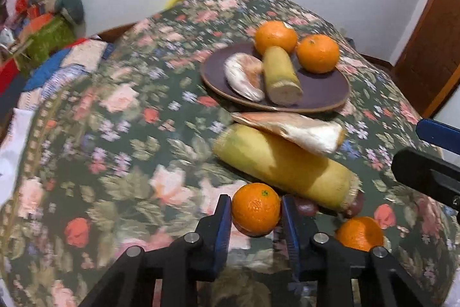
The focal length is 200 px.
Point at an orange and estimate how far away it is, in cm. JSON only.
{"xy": [256, 203], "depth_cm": 11.3}
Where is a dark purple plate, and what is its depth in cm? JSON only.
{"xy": [325, 91], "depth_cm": 23.4}
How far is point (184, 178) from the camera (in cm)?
14.5
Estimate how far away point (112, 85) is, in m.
0.185
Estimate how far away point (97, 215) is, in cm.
10.2
